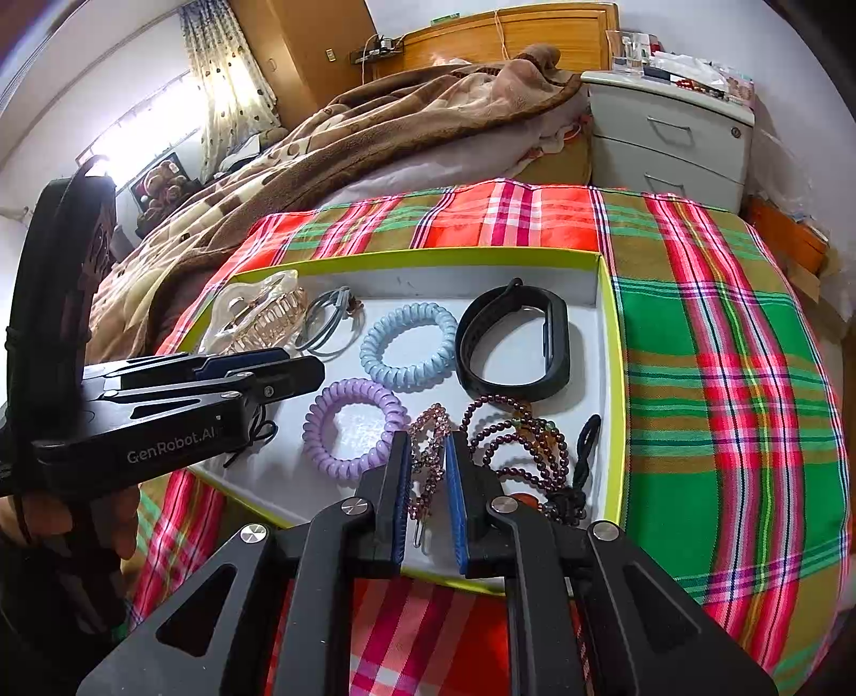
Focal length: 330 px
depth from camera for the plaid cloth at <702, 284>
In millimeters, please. 149mm from the camera.
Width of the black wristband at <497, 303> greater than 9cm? No
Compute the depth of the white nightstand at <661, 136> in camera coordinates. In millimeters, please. 438mm or so.
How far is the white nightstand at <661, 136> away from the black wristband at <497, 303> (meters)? Just about 0.696m.
